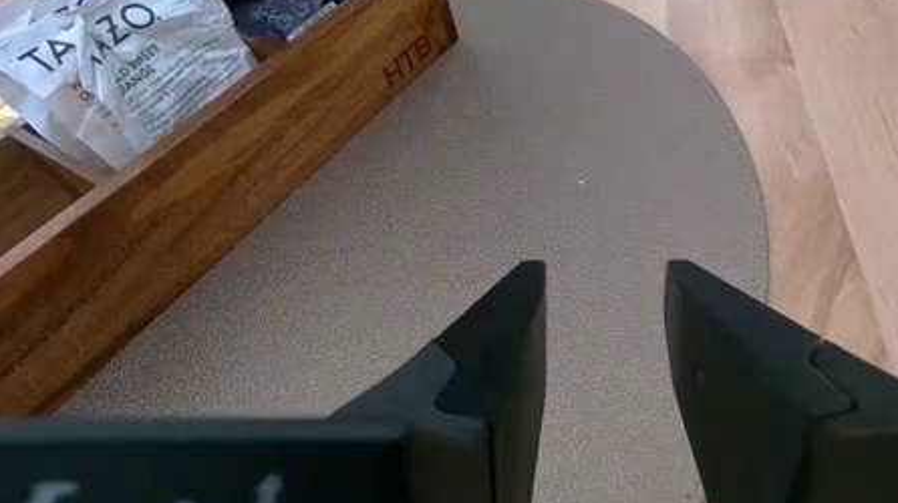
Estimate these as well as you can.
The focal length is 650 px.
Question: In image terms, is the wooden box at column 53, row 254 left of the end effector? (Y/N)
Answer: Y

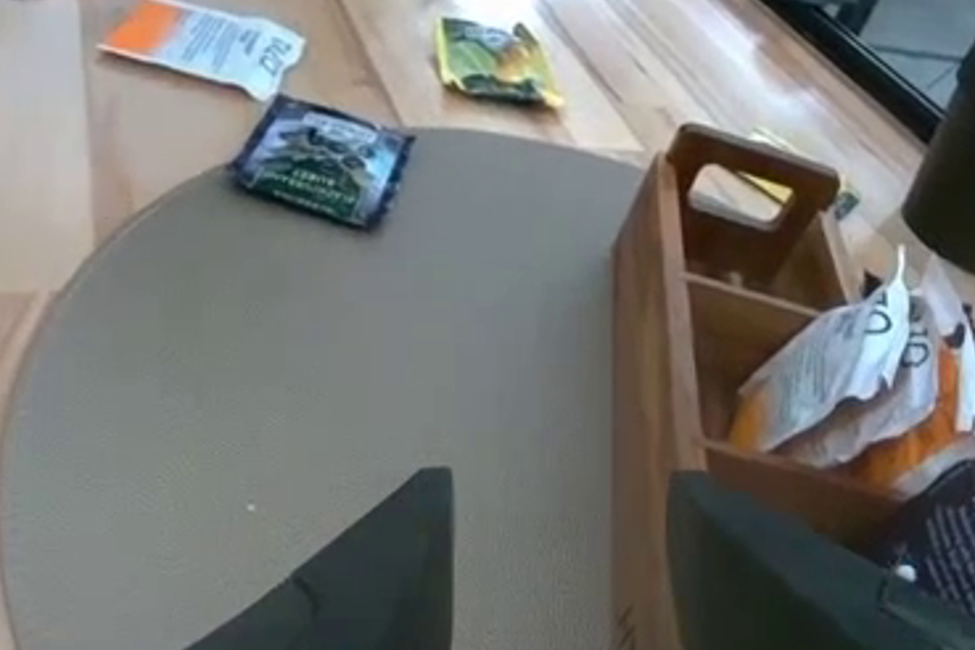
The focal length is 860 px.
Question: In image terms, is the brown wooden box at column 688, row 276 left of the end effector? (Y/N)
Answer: N

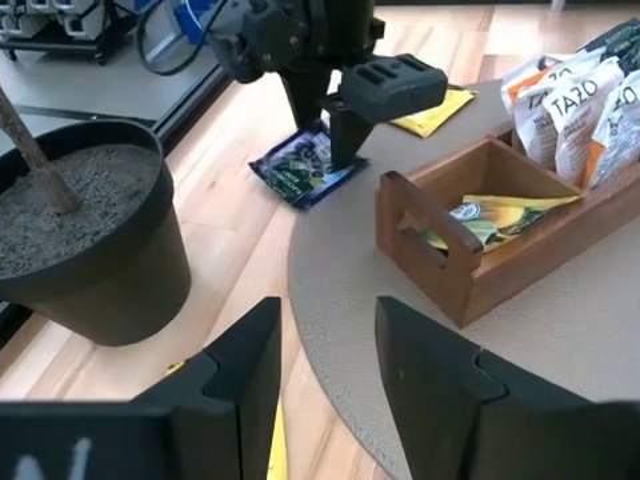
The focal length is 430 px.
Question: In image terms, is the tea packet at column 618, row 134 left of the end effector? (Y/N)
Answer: N

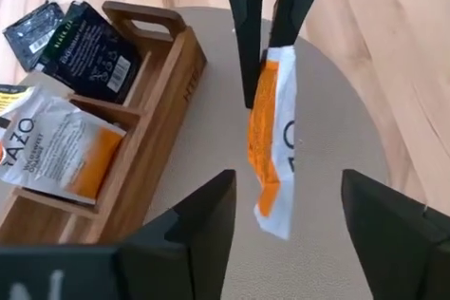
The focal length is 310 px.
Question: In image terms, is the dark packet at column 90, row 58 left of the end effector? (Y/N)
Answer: Y

